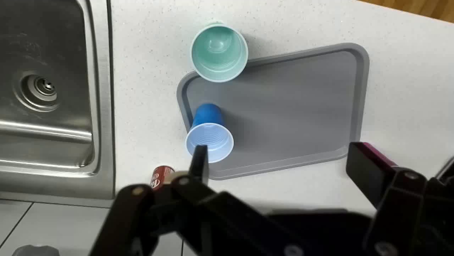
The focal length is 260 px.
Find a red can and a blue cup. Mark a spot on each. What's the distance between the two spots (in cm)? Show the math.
Red can: pixel (163, 170), depth ≈ 64.8 cm
Blue cup: pixel (208, 133), depth ≈ 55.4 cm
Difference in the image plane ≈ 15.3 cm
Depth difference = 64.8 - 55.4 = 9.4 cm
Straight-line distance = √(difference in the image plane² + depth difference²) = √(15.3² + 9.4²) = 18.0 cm
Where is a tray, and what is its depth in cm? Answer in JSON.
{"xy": [291, 104], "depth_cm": 59.4}
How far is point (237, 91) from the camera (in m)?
0.57
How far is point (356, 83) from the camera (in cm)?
57.8
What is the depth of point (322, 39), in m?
0.52
